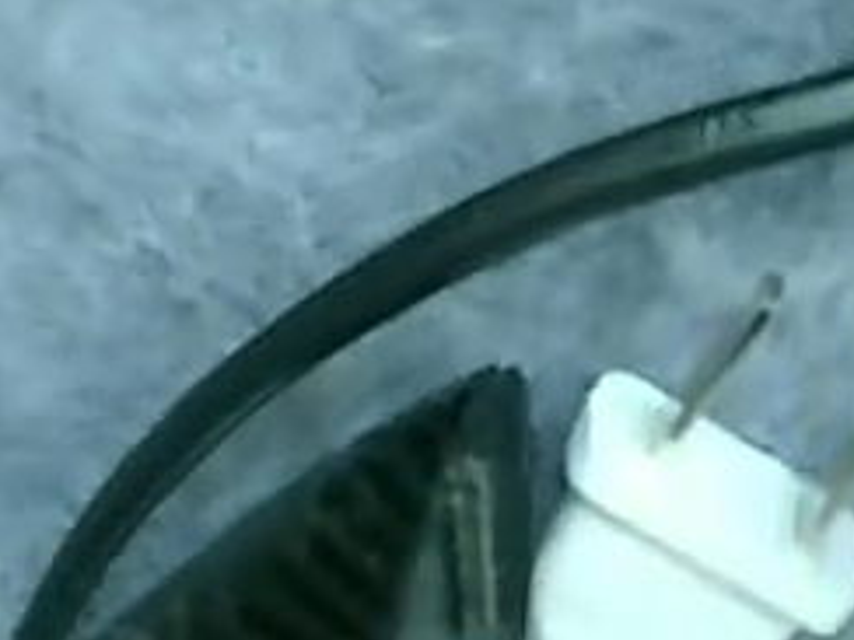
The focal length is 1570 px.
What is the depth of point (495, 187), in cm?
11.3
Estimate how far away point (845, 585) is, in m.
0.118
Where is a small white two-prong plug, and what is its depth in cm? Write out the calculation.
Pixel: (694, 554)
Edges: (552, 531), (831, 634)
Size in pixels = √((831 - 552)² + (634 - 531)²) = 297 px
Real size ≈ 2.2 cm
Depth = focal length × real size / size in pixels = 1570 × 2.2 / 297 = 11.6 cm
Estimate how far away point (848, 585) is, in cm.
11.8
